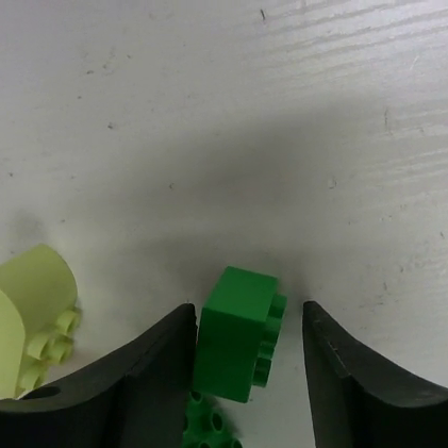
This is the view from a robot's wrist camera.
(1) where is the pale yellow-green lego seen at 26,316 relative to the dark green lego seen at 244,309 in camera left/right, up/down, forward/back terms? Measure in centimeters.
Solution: Left: 7.3 centimetres, then down: 0.4 centimetres, then forward: 0.9 centimetres
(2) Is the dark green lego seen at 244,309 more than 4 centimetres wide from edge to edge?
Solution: No
